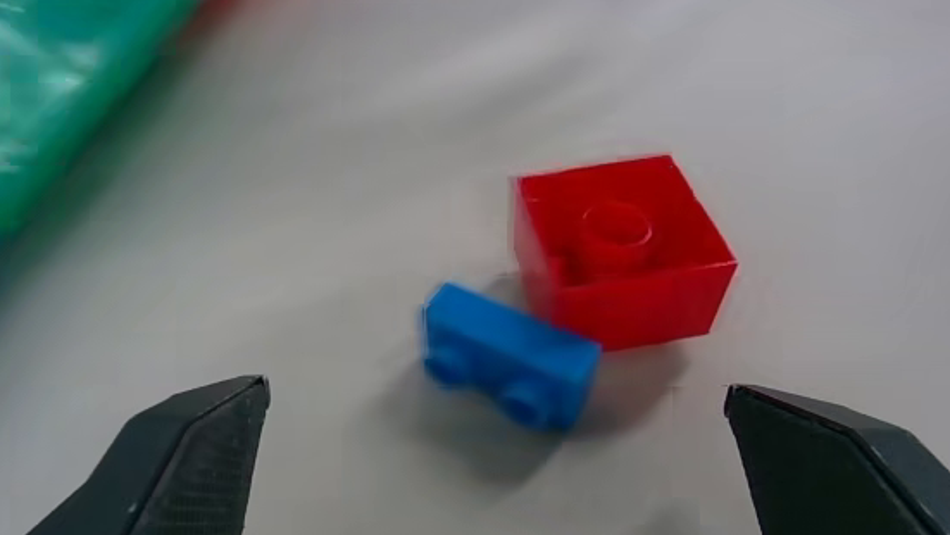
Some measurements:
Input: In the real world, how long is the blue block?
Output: 3 centimetres.
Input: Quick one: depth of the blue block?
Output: 12 centimetres.
